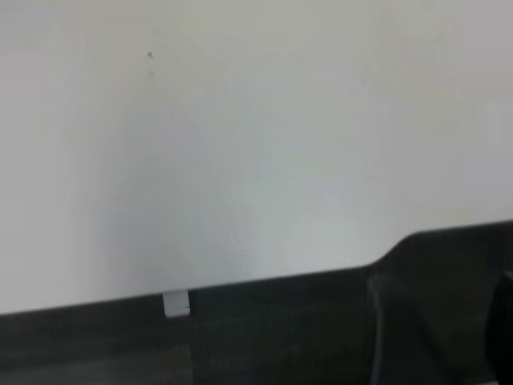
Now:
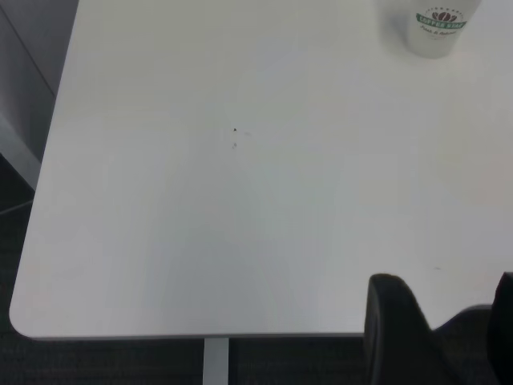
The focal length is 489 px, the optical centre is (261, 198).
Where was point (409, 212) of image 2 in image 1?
[346, 136]
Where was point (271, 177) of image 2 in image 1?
[196, 109]
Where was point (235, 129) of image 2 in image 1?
[148, 53]
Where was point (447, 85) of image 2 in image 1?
out of view
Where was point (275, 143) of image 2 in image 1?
[196, 68]
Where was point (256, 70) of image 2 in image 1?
out of view
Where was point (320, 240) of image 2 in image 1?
[255, 176]
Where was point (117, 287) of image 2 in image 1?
[40, 251]
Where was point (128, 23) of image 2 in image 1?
out of view
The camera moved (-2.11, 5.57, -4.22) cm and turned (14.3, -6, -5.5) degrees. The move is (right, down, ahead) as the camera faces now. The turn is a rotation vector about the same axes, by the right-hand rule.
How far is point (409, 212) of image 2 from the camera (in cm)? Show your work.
In image 1: (346, 136)
Lens distortion: small
With the camera's turn undone = (346, 136) rotated by (-14.3, 6, 5.5) degrees = (400, 270)
Parallax in y = 270 - 212 = 58 px
Pixels from centre = 270 - 198 = 72 px
Depth = (focal length · move down - pixels from centre · move ahead) / parallax = (489 · 5.57 - 72 · (-4.22)) / 58 = (2723.73 - (-303.84)) / 58 = 3027.57 / 58 = 52.2 cm
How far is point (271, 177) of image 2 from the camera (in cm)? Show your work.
In image 1: (196, 109)
Lens distortion: small
With the camera's turn undone = (196, 109) rotated by (-14.3, 6, 5.5) degrees = (251, 229)
Parallax in y = 229 - 177 = 52 px
Pixels from centre = 229 - 198 = 31 px
Depth = (focal length · move down - pixels from centre · move ahead) / parallax = (489 · 5.57 - 31 · (-4.22)) / 52 = (2723.73 - (-130.82)) / 52 = 2854.55 / 52 = 54.9 cm
